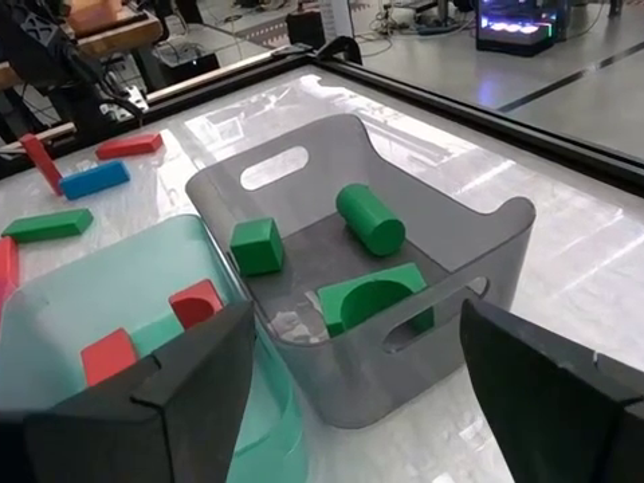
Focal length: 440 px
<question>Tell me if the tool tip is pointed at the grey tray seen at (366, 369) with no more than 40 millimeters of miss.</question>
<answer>No</answer>
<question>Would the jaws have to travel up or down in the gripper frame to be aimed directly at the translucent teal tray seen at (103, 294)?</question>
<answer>Down</answer>
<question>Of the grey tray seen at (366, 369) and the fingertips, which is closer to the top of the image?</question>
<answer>The fingertips</answer>
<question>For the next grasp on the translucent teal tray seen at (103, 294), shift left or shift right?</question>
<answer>Left</answer>
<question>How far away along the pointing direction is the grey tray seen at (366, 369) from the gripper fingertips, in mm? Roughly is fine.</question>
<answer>About 63 millimeters</answer>
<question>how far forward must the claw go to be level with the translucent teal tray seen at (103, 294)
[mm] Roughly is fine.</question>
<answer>About 163 millimeters</answer>
